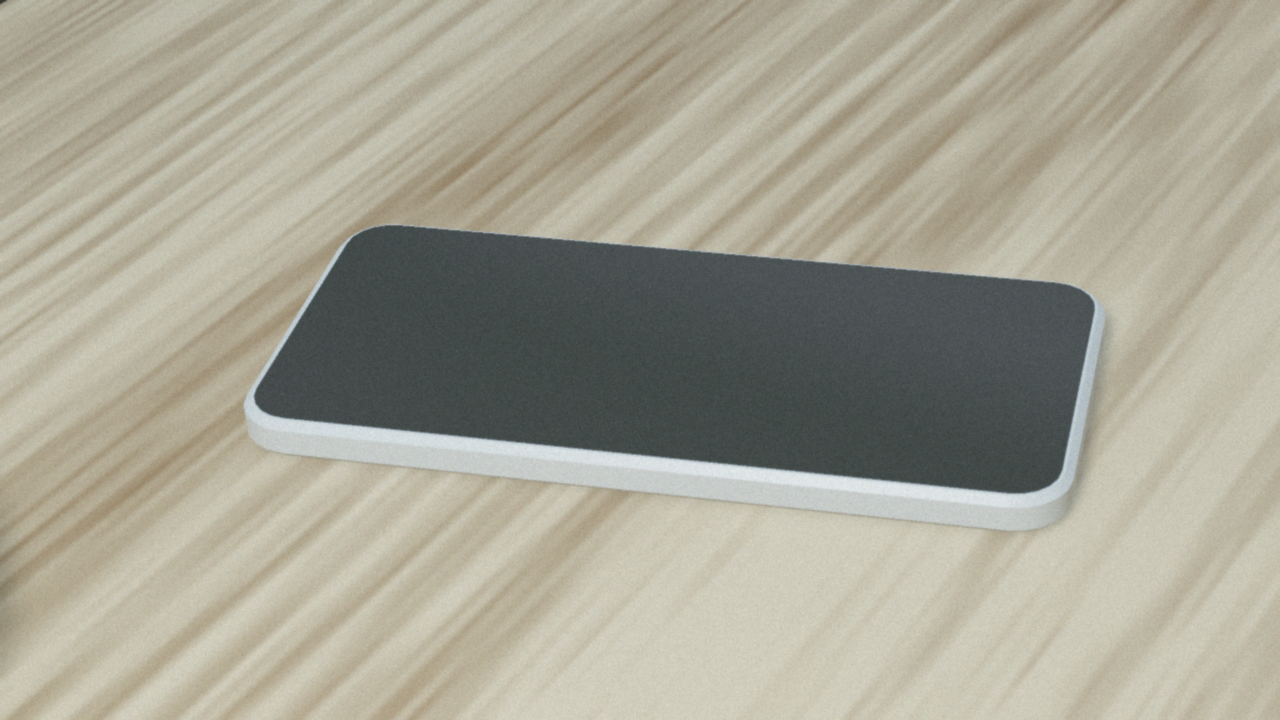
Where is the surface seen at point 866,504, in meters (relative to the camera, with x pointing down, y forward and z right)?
(0.026, 0.511, 0.040)

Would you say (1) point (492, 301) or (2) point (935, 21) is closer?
(1) point (492, 301)

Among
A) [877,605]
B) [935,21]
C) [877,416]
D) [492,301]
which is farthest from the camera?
[935,21]

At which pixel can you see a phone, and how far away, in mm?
(691, 375), 540 mm

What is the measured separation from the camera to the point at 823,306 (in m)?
0.56

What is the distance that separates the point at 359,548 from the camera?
1.683 ft

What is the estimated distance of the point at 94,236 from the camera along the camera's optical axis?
610 mm

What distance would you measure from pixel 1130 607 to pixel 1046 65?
20.0 cm

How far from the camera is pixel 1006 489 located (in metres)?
0.51

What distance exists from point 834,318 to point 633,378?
0.04 m

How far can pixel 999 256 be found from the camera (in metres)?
0.59

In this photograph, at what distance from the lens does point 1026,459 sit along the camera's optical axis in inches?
20.19

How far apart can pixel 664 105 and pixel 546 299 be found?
0.10m

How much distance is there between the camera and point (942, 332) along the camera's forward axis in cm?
54.9

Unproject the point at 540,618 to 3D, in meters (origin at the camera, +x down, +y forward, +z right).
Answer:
(0.045, 0.494, -0.017)

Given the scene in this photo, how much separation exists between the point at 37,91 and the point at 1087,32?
0.805ft

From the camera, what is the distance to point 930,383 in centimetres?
53.5
